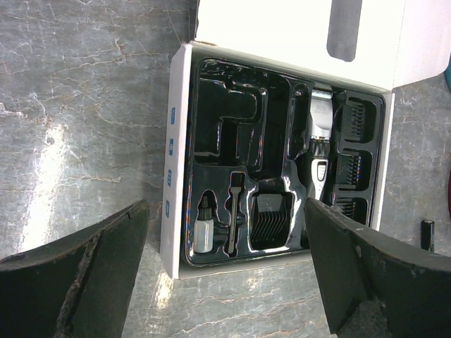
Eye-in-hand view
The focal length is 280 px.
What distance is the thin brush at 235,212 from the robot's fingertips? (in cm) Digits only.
12.6
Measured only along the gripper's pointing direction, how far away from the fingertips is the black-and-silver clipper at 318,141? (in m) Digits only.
0.145
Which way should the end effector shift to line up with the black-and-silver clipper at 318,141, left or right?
right
